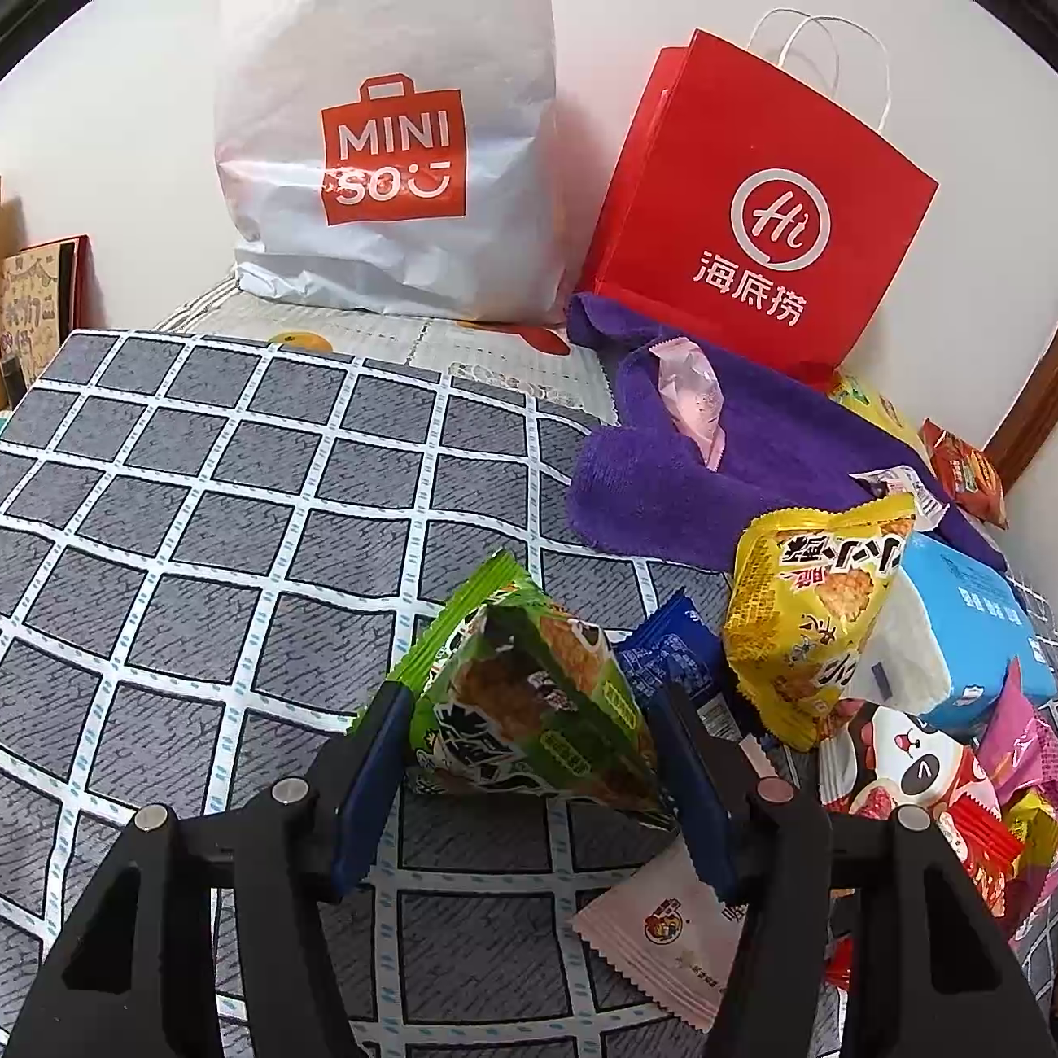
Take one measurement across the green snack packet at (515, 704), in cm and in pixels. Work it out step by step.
Physical size ≈ 4.7 cm
Edge pixels: (410, 731), (624, 678)
Apparent size = sqrt((624 - 410)^2 + (731 - 678)^2) = 220 px
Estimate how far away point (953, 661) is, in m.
0.125
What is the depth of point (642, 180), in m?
0.264
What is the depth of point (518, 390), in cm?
26.2
